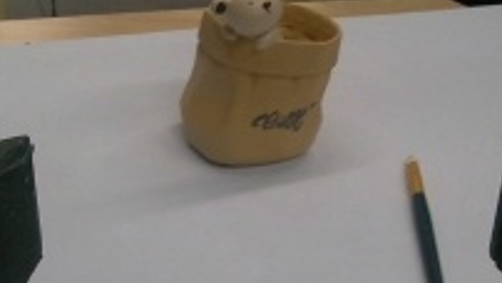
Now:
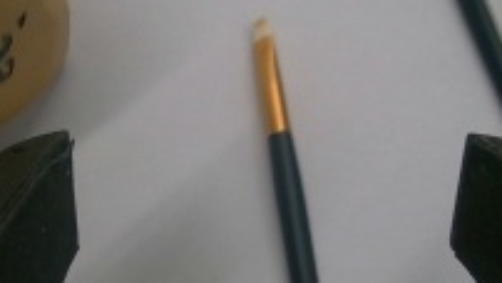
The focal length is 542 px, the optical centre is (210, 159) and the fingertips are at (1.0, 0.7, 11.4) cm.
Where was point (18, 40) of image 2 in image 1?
[307, 114]
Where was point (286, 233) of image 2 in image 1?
[419, 233]
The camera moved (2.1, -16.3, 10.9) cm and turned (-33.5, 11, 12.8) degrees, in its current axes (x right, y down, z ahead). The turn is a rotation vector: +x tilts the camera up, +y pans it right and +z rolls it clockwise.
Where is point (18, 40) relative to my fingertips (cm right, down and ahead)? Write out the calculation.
In image 1: (307, 114)
Lens distortion: small
Without the rotation = (307, 114) rotated by (33.5, -11, -12.8) degrees = (153, -278)
Shift in y = -278 - 40 = -318 px
Pixels from centre = -278 - 159 = -437 px
Depth = (focal length · move down - pixels from centre · move ahead) / shift = (542 · (-16.3) - (-437) · 10.9) / (-318) = (-8834.6 - (-4763.3)) / (-318) = -4071.3 / (-318) = 12.8 cm
Right of the camera = (x - centre x) · depth / focal length = (18 - 210) · 12.8 / 542 = -4.5 cm
Down from the camera = (y - centre y) · depth / focal length = (40 - 159) · 12.8 / 542 = -2.8 cm
From the fingertips = (right, down, depth) - fingertips = (-4.5, -2.8, 12.8) - (1.0, 0.7, 11.4) = (-5.5, -3.5, 1.4) cm
Between the fingers? no
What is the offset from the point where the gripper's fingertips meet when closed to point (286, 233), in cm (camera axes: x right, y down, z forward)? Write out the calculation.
In image 1: (419, 233)
Lens distortion: small
Without the rotation = (419, 233) rotated by (33.5, -11, -12.8) degrees = (296, -137)
Shift in y = -137 - 233 = -370 px
Pixels from centre = -137 - 159 = -296 px
Depth = (focal length · move down - pixels from centre · move ahead) / shift = (542 · (-16.3) - (-296) · 10.9) / (-370) = (-8834.6 - (-3226.4)) / (-370) = -5608.2 / (-370) = 15.2 cm
Right of the camera = (x - centre x) · depth / focal length = (286 - 210) · 15.2 / 542 = 2.1 cm
Down from the camera = (y - centre y) · depth / focal length = (233 - 159) · 15.2 / 542 = 2.1 cm
From the fingertips = (right, down, depth) - fingertips = (2.1, 2.1, 15.2) - (1.0, 0.7, 11.4) = (1.1, 1.4, 3.8) cm
Between the fingers? no
